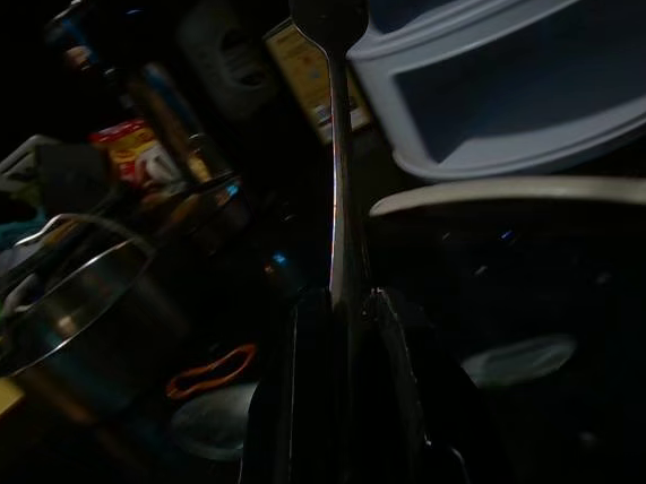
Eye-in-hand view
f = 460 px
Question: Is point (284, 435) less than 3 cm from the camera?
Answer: nope

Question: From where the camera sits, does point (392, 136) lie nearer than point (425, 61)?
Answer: nope

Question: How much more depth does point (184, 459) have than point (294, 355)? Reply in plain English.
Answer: Just about 16.5 cm.

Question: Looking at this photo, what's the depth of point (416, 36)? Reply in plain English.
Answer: 26.5 cm.

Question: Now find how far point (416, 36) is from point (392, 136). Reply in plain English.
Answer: roughly 7.8 cm

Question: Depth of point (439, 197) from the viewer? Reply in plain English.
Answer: Depth: 30.2 cm.

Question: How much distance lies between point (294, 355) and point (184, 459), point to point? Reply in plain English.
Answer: Around 20.3 cm.

